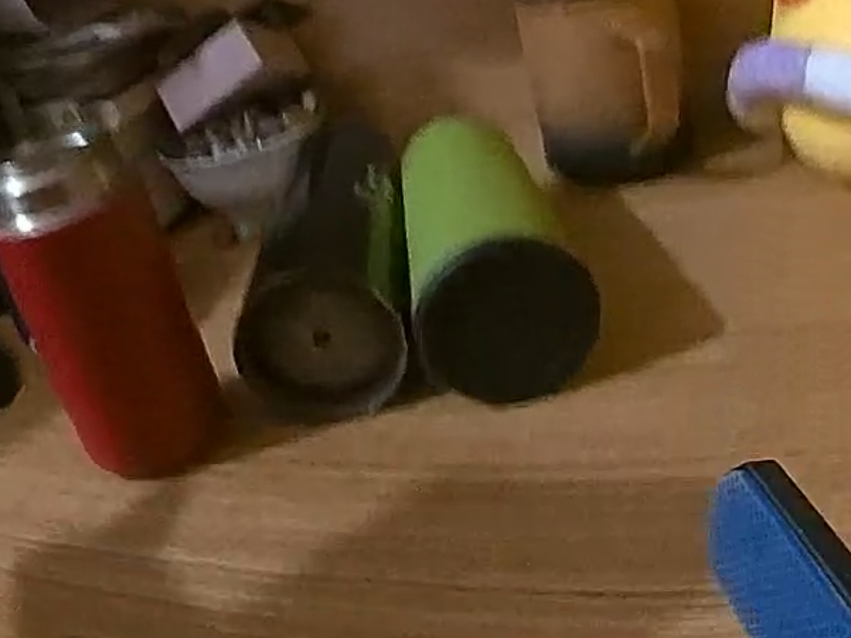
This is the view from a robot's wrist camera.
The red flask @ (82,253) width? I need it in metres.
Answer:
0.059 m wide.
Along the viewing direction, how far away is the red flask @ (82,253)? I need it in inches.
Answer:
Approximately 11.2 in.
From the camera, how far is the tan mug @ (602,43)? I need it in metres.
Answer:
0.408 m from the camera.
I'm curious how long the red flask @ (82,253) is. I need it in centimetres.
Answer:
13.1 cm.
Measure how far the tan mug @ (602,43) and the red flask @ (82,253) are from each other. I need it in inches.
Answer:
The distance is about 10.5 in.
